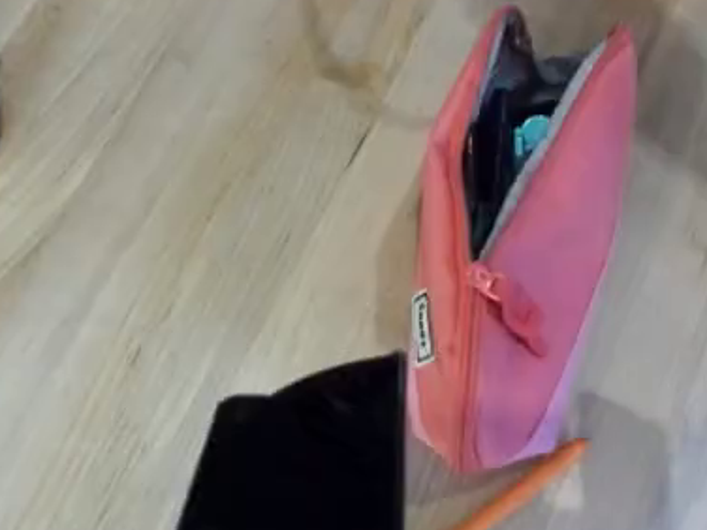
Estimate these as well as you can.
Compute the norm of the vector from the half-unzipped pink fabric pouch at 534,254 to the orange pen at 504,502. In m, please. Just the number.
0.130
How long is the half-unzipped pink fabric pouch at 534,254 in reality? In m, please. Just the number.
0.226
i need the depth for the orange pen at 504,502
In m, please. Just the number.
0.352
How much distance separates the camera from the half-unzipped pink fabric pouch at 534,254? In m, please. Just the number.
0.315
